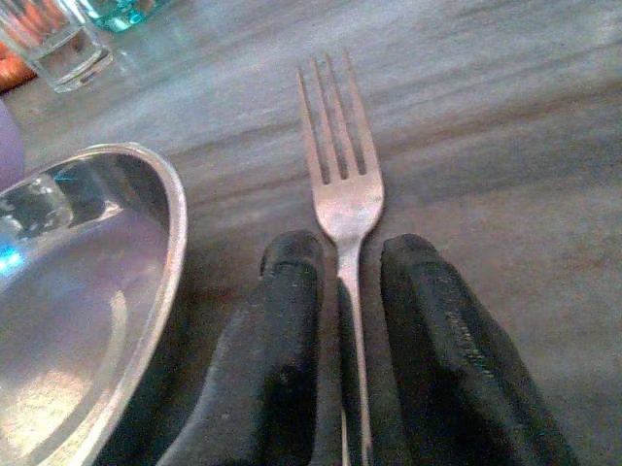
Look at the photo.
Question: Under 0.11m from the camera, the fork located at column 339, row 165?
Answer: No.

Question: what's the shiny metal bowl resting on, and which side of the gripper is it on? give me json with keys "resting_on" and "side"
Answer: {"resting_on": "wood-grain surface", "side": "left"}

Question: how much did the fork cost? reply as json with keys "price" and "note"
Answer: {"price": null, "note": "can't tell the price from a photo"}

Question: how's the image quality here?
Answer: a bit grainy and soft

